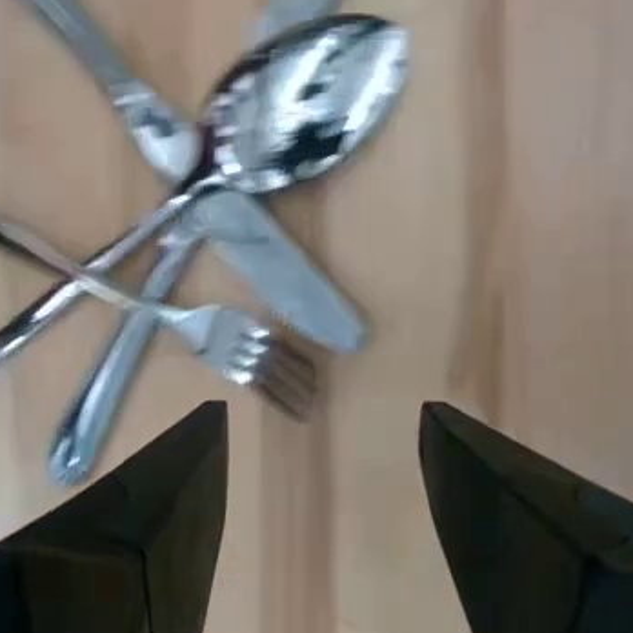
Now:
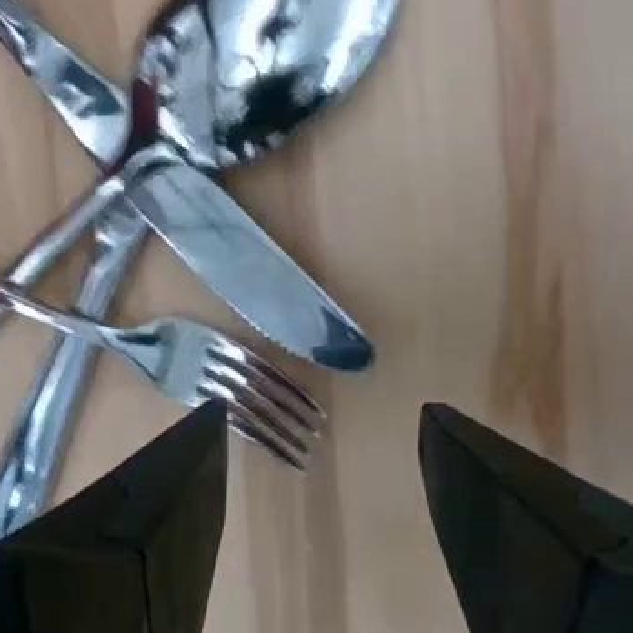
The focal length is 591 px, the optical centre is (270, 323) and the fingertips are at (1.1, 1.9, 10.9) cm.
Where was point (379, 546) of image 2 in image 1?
[360, 487]
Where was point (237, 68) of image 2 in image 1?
[281, 119]
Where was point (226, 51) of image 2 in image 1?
[273, 106]
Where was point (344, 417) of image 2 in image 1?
[338, 383]
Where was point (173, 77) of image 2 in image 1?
[230, 124]
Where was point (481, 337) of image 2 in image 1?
[444, 330]
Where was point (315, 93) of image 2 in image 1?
[338, 140]
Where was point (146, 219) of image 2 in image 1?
[201, 229]
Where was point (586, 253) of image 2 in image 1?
[524, 269]
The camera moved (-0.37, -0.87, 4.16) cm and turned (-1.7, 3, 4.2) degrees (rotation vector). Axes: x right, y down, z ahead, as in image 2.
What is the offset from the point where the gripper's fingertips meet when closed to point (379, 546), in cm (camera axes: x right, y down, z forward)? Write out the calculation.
Same point in image 1: (360, 487)
Lens distortion: small
Without the rotation = (360, 487) rotated by (1.7, -3, -4.2) degrees = (339, 461)
Shift in y = 461 - 546 = -85 px
Pixels from centre = 461 - 323 = 138 px
Depth = (focal length × move down - pixels from centre × move ahead) / shift = (591 × (-0.87) - 138 × 4.16) / (-85) = (-514.17 - 574.08) / (-85) = -1088.25 / (-85) = 12.8 cm
Right of the camera = (x - centre x) × depth / focal length = (379 - 270) × 12.8 / 591 = 2.4 cm
Down from the camera = (y - centre y) × depth / focal length = (546 - 323) × 12.8 / 591 = 4.8 cm
From the fingertips = (right, down, depth) - fingertips = (2.4, 4.8, 12.8) - (1.1, 1.9, 10.9) = (1.3, 2.9, 1.9) cm
Between the fingers? no
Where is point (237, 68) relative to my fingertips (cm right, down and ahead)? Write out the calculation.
Same point in image 1: (281, 119)
Lens distortion: small
Without the rotation = (281, 119) rotated by (1.7, -3, -4.2) degrees = (234, 100)
Shift in y = 100 - 68 = 32 px
Pixels from centre = 100 - 323 = -223 px
Depth = (focal length × move down - pixels from centre × move ahead) / shift = (591 × (-0.87) - (-223) × 4.16) / 32 = (-514.17 - (-927.68)) / 32 = 413.51 / 32 = 12.9 cm
Right of the camera = (x - centre x) × depth / focal length = (237 - 270) × 12.9 / 591 = -0.7 cm
Down from the camera = (y - centre y) × depth / focal length = (68 - 323) × 12.9 / 591 = -5.6 cm
From the fingertips = (right, down, depth) - fingertips = (-0.7, -5.6, 12.9) - (1.1, 1.9, 10.9) = (-1.8, -7.5, 2.0) cm
Between the fingers? no
